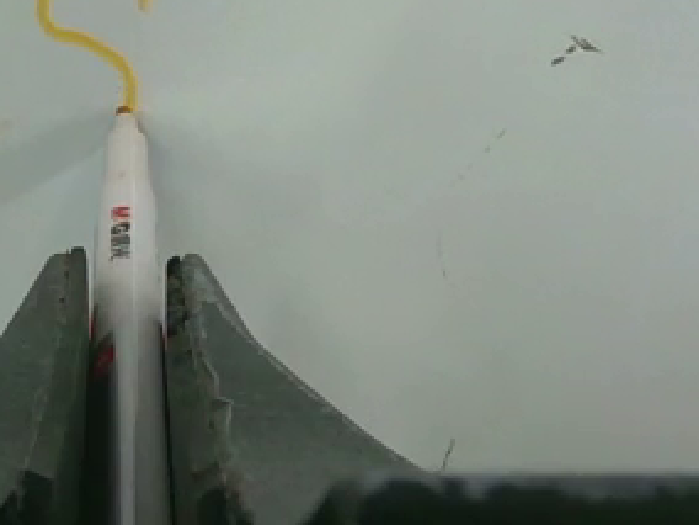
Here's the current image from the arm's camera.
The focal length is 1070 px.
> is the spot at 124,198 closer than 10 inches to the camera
yep
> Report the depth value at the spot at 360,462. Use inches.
approx. 3.2 inches
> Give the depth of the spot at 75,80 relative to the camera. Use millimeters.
approx. 194 millimeters
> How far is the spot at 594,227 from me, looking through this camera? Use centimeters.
approx. 18.9 centimeters
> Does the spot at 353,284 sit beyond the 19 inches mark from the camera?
nope
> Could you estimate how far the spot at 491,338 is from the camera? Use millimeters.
approx. 202 millimeters
